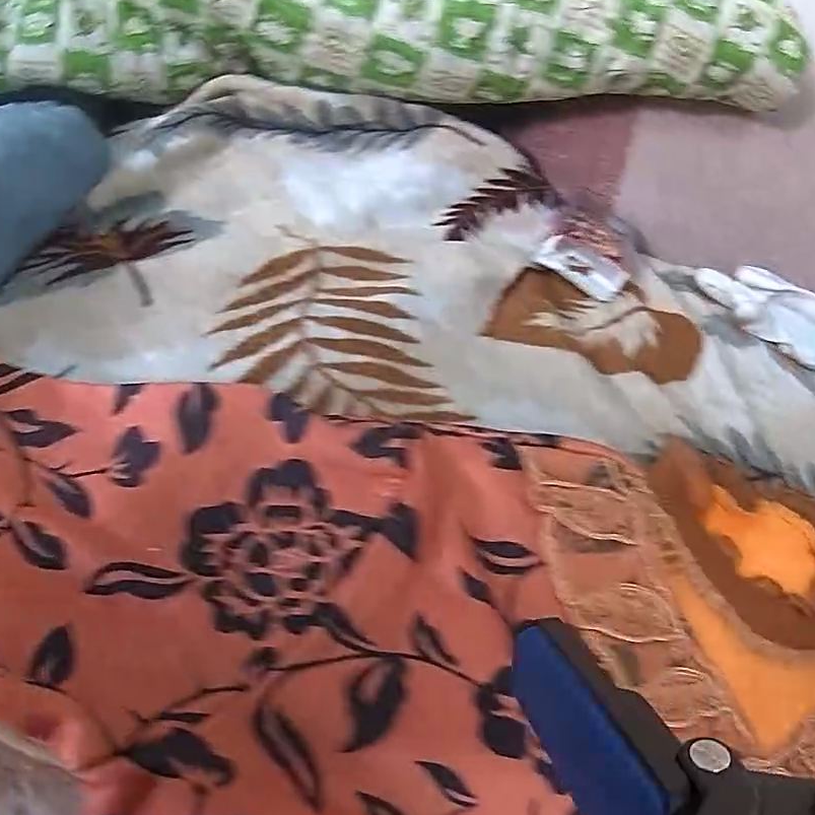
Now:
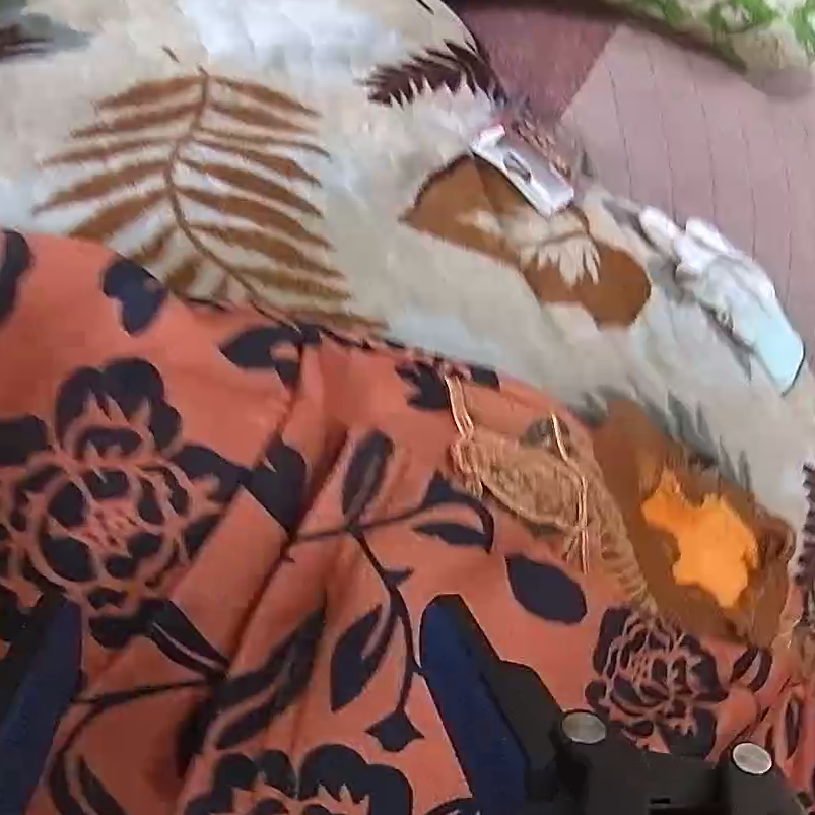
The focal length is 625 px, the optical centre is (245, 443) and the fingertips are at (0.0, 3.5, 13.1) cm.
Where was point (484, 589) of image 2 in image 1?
[563, 590]
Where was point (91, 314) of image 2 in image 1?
[263, 433]
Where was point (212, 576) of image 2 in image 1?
[360, 588]
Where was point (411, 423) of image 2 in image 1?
[494, 481]
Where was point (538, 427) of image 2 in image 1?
[597, 471]
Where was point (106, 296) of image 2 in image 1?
[271, 421]
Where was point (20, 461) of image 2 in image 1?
[225, 530]
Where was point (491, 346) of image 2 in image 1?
[560, 416]
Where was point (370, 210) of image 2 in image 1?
[455, 330]
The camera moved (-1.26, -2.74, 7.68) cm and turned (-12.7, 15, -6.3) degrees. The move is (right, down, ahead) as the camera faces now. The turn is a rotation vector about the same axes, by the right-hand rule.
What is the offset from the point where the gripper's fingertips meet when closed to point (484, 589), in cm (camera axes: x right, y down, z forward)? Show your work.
In image 1: (563, 590)
Lens distortion: too large to triangulate
Depth ~ 16.7 cm
Right of the camera ~ 6.9 cm
Down from the camera ~ 4.2 cm
Offset = (right, down, depth) - fingertips = (6.9, 4.2, 16.7) - (0.0, 3.5, 13.1) = (6.9, 0.7, 3.6) cm
Would the fingertips close on that exact spot? no
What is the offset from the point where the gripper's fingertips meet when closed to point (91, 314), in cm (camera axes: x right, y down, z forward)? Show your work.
In image 1: (263, 433)
Lens distortion: too large to triangulate
Depth ~ 16.0 cm
Right of the camera ~ -4.1 cm
Down from the camera ~ -3.4 cm
Offset = (right, down, depth) - fingertips = (-4.1, -3.4, 16.0) - (0.0, 3.5, 13.1) = (-4.1, -6.9, 2.9) cm
Would the fingertips close on that exact spot? no
